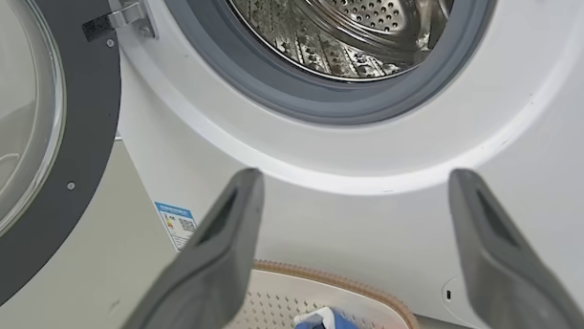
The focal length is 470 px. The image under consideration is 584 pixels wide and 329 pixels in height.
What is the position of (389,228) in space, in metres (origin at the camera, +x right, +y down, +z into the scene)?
(0.112, 0.073, 0.538)

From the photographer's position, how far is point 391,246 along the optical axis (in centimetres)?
55.6

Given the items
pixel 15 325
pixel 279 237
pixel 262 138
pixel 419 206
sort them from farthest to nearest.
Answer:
pixel 15 325, pixel 279 237, pixel 262 138, pixel 419 206

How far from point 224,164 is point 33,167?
19.8 centimetres

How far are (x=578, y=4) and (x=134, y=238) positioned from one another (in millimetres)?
810

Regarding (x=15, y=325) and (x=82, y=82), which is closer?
(x=82, y=82)

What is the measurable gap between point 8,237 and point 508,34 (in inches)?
19.60

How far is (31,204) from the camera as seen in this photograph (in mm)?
494

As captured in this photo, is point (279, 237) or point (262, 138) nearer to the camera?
point (262, 138)

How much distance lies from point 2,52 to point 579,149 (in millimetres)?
518

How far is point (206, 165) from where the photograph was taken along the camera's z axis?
2.023 feet

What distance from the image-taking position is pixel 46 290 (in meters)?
0.846

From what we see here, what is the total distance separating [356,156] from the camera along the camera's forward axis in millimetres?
514

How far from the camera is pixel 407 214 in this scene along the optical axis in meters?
0.512

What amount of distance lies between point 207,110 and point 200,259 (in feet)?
1.662

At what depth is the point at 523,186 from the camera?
42.3 centimetres

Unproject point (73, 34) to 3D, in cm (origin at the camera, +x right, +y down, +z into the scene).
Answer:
(-21.1, -12.6, 47.9)

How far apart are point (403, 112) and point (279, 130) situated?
0.501 ft

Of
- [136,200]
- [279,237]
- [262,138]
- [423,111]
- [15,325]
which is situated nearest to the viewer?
[423,111]

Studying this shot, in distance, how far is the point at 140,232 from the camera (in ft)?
3.012

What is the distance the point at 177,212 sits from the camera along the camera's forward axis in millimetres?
718

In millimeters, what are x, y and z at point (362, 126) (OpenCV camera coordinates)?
(73, -40, 490)

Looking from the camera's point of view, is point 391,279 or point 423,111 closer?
point 423,111
